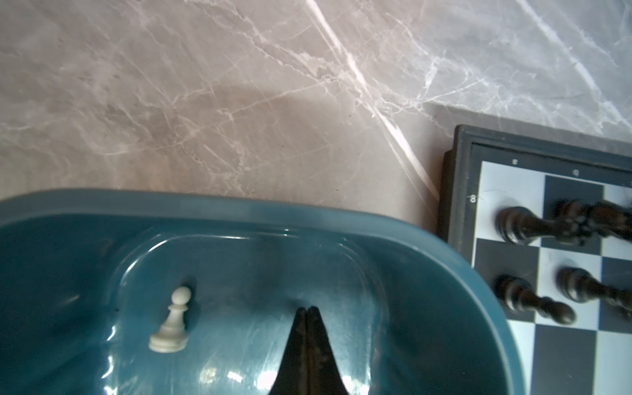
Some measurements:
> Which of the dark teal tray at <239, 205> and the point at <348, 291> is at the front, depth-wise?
That would be the dark teal tray at <239, 205>.
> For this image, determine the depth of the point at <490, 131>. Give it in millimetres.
Looks like 111 mm.
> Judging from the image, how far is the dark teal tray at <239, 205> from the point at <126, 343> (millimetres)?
111 mm or so.
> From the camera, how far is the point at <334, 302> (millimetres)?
About 117 mm.
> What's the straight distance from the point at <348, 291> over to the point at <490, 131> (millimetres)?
About 104 mm, straight-line.
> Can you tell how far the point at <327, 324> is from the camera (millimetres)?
117 mm or so.
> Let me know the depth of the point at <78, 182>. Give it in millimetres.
About 112 mm.
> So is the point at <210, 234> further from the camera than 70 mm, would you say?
Yes
